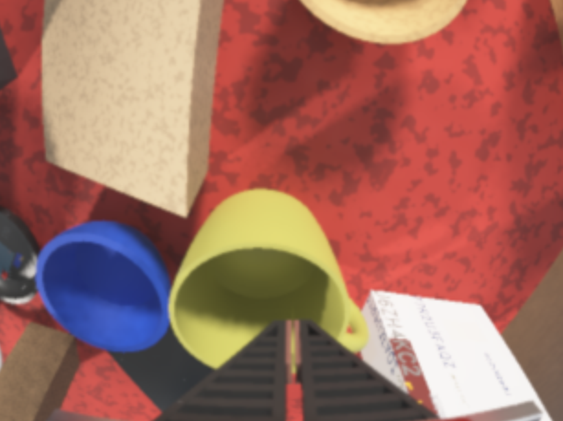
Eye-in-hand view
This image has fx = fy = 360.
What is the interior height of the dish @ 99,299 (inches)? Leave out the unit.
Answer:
1.2
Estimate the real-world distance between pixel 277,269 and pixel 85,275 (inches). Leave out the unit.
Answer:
5.0
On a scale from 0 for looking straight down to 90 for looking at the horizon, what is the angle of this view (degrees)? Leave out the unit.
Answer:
25
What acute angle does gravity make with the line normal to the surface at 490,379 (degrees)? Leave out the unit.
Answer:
90
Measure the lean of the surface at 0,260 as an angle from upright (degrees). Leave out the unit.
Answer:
88
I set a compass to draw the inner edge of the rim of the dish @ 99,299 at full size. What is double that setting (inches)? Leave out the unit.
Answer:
3.0
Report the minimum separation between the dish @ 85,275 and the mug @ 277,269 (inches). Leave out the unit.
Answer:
0.5
